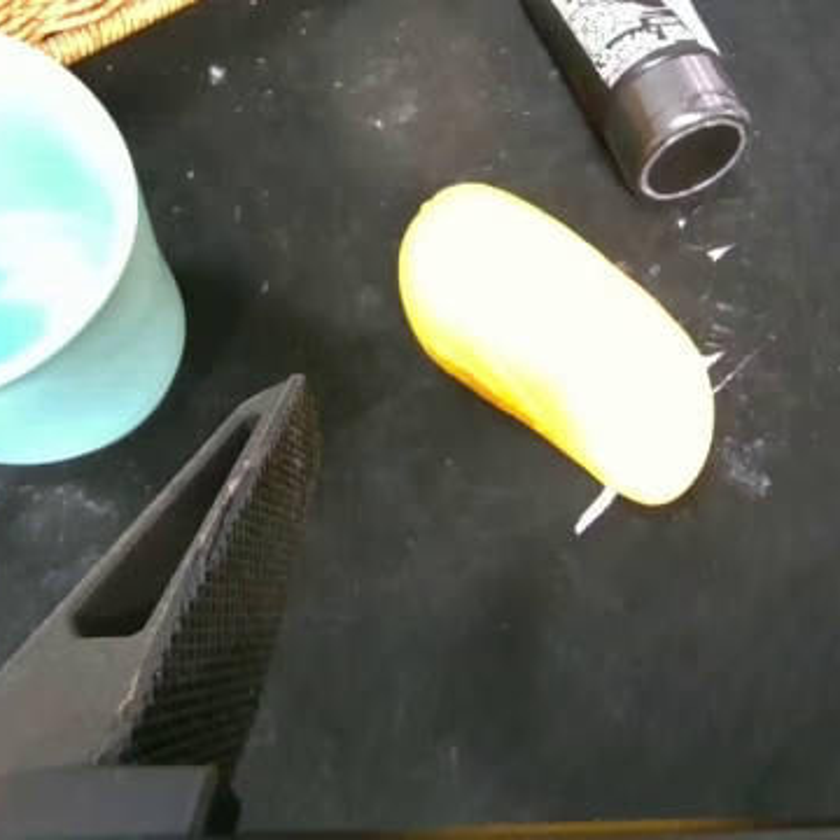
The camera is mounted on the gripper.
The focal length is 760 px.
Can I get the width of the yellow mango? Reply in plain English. The yellow mango is roughly 55 millimetres across.
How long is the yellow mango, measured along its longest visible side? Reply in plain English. The object referred to as the yellow mango is roughly 115 millimetres long.
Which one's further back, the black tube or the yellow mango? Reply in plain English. Measured from the camera, the farther of the black tube and the yellow mango is the black tube.
